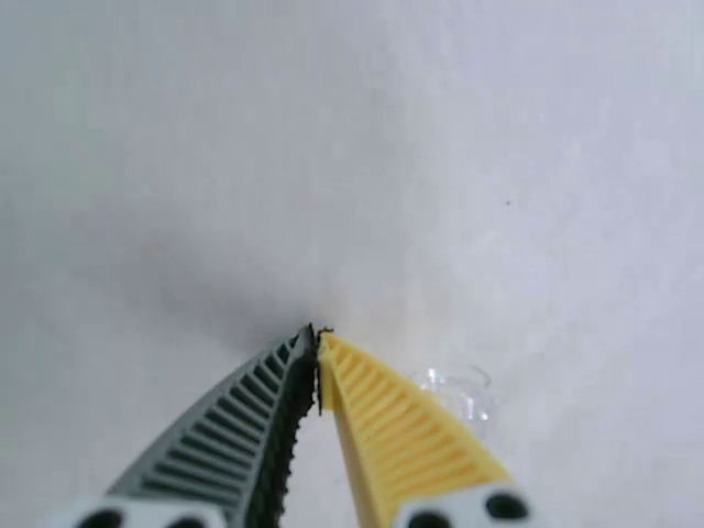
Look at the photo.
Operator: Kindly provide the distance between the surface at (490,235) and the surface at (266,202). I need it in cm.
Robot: Best guess: 5.8 cm.
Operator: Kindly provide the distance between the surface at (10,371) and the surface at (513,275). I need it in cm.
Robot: Best guess: 12.9 cm.
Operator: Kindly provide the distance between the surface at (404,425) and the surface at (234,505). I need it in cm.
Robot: Best guess: 3.5 cm.
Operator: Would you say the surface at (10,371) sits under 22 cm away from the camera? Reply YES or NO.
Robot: YES
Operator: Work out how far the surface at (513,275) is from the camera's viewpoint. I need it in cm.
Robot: Its depth is about 13.3 cm.
